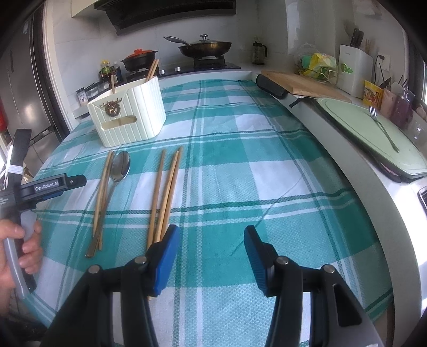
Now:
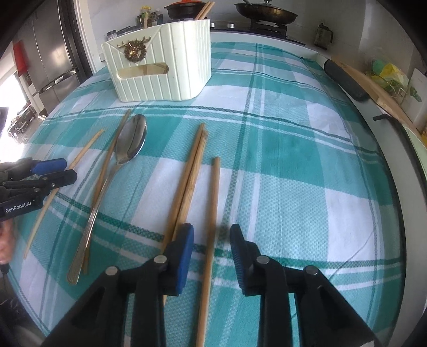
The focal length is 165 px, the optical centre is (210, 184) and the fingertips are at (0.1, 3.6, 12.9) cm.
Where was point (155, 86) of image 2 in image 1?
[129, 132]
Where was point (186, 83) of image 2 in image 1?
[149, 126]
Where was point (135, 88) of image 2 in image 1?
[115, 136]
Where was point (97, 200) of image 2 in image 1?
[104, 205]
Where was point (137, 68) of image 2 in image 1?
[115, 121]
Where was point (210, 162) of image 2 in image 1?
[171, 168]
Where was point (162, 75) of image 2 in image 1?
[133, 123]
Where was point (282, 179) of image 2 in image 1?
[216, 165]
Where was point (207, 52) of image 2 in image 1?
[160, 101]
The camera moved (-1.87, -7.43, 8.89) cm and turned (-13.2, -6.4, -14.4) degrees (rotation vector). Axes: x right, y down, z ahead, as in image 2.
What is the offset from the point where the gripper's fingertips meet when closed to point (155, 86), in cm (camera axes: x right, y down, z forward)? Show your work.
Same point in image 1: (129, 132)
Lens distortion: too large to triangulate
Depth ~ 20.6 cm
Right of the camera ~ -8.4 cm
Down from the camera ~ -14.8 cm
Offset = (right, down, depth) - fingertips = (-8.4, -14.8, 20.6) - (0.1, 3.6, 12.9) = (-8.5, -18.4, 7.7) cm
Would closing now pinch that exact spot? no
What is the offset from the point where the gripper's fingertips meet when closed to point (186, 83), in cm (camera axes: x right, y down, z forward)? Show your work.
Same point in image 1: (149, 126)
Lens distortion: too large to triangulate
Depth ~ 19.8 cm
Right of the camera ~ -3.5 cm
Down from the camera ~ -14.3 cm
Offset = (right, down, depth) - fingertips = (-3.5, -14.3, 19.8) - (0.1, 3.6, 12.9) = (-3.6, -17.9, 6.9) cm
Would closing now pinch that exact spot? no
